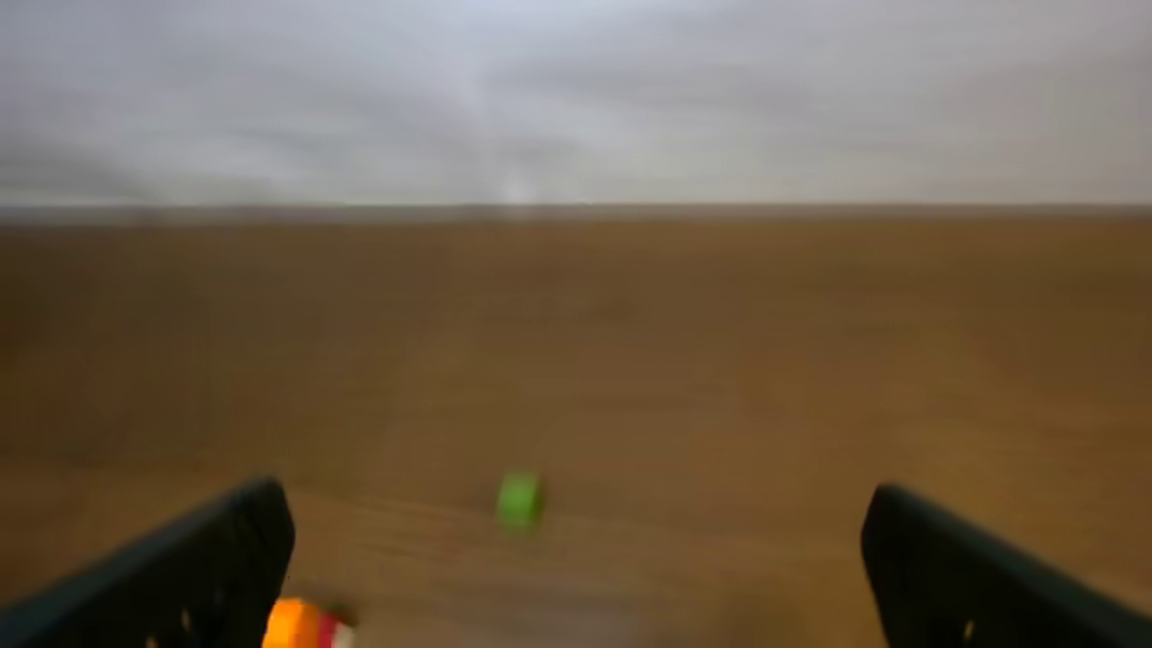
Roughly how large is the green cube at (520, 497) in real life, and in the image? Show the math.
Actual size ≈ 4.3 cm
Opposite edges: (514, 528), (525, 473)
Size in the image = sqrt((525 - 514)^2 + (528 - 473)^2) = 56 px
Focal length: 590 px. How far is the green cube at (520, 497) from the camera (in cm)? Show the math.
Distance from the camera = focal length * actual size / size in the image = 590 * 4.3 / 56 = 45.3 cm
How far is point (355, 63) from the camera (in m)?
0.618
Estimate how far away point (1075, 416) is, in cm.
46.3
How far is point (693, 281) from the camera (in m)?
0.609
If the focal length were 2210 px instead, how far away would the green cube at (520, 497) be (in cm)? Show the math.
Distance from the camera = focal length * actual size / size in the image = 2210 * 4.3 / 56 = 169.7 cm
